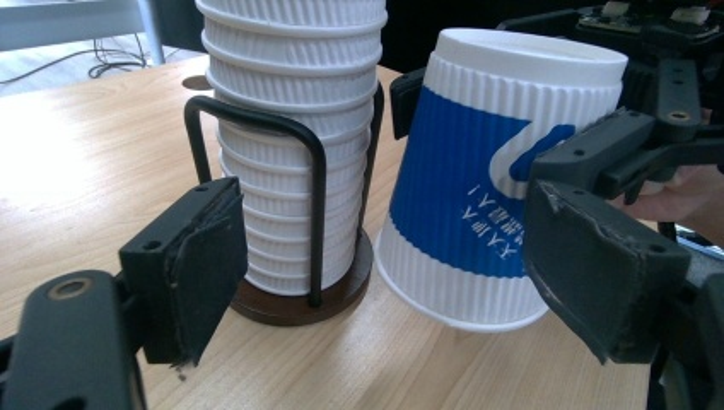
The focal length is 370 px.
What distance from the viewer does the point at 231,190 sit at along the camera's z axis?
9.3 cm

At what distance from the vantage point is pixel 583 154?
0.318 feet

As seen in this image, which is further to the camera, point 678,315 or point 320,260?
point 320,260

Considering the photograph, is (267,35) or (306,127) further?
(306,127)

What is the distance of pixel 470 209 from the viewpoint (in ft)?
0.390

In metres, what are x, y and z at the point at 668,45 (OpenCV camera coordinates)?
(0.114, -0.060, 0.137)

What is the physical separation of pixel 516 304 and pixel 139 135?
370 millimetres

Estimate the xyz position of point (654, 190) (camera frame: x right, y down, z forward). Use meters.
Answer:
(0.136, -0.007, 0.171)

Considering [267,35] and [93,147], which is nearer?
[267,35]

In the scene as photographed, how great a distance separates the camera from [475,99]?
108 millimetres

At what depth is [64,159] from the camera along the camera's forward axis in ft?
1.044

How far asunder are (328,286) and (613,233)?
7.19 inches

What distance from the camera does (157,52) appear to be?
180.2 centimetres

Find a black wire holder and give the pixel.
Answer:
[318, 226]

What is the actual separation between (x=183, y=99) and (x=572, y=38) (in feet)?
1.323

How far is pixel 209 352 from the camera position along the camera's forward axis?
0.202 meters

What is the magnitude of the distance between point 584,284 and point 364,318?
0.171 metres

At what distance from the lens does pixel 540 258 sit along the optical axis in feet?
0.289
